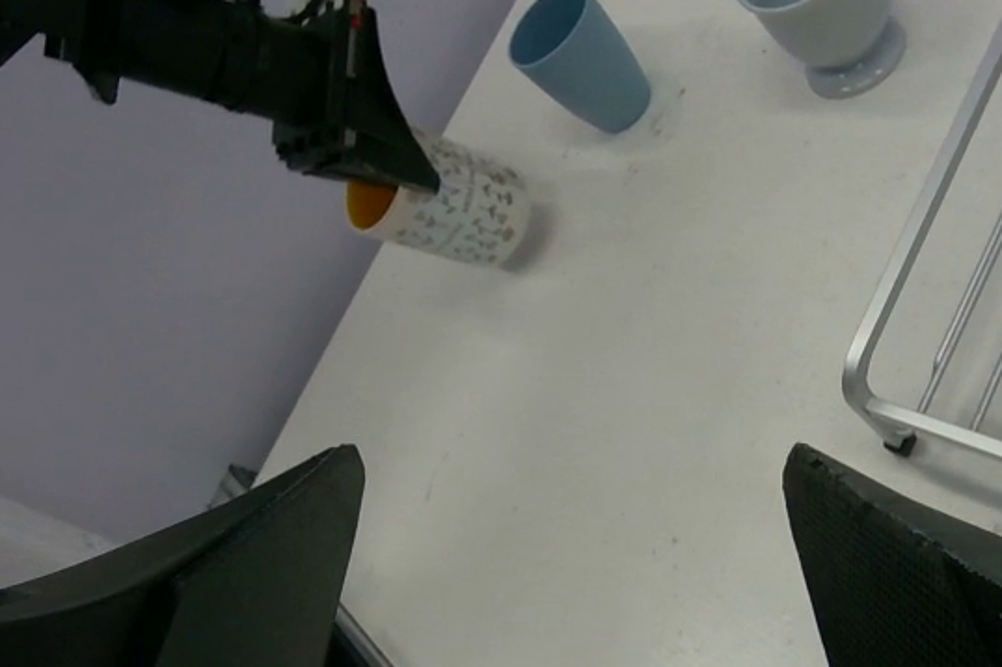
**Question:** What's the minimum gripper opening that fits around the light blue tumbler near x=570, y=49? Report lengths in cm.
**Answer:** 7.1

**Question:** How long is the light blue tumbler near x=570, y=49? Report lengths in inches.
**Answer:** 4.7

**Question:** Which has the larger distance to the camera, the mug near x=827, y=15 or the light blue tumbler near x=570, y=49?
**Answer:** light blue tumbler

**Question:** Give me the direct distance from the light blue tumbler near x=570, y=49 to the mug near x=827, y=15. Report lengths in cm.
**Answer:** 18.6

